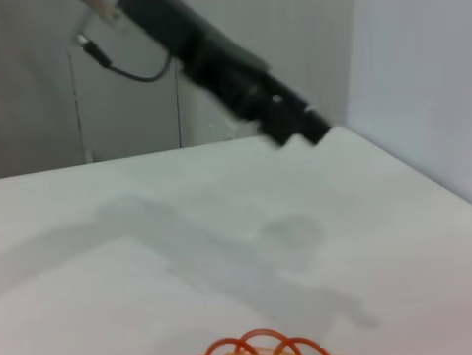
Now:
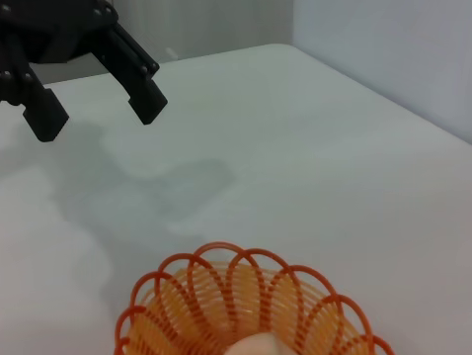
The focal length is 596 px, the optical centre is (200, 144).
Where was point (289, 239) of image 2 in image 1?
[336, 327]
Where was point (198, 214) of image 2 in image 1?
[248, 296]
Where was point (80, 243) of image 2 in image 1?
[134, 319]
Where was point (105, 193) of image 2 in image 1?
[160, 270]
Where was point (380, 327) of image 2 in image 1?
out of view
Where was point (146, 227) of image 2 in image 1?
[197, 307]
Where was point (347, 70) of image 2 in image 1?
[400, 155]
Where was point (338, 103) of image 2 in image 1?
[390, 188]
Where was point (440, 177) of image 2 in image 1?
out of view
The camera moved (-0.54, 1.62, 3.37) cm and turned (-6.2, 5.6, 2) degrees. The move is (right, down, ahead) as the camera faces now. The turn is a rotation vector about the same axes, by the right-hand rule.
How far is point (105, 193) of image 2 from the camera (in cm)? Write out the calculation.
Same point in image 1: (160, 270)
Lens distortion: small
With the camera's turn undone = (160, 270) rotated by (6.2, -5.6, -2) degrees = (105, 207)
Shift in y = 207 − 193 = 14 px
Pixels from centre = 207 − 144 = 63 px
Depth = (focal length × move down − pixels from centre × move ahead) ÷ shift = (596 × 1.62 − 63 × 3.37) ÷ 14 = (965.52 − 212.31) ÷ 14 = 753.21 ÷ 14 = 53.8 cm
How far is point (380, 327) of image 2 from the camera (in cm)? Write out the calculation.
Same point in image 1: out of view, so can't triangulate
Depth by eye ≈ 39.7 cm
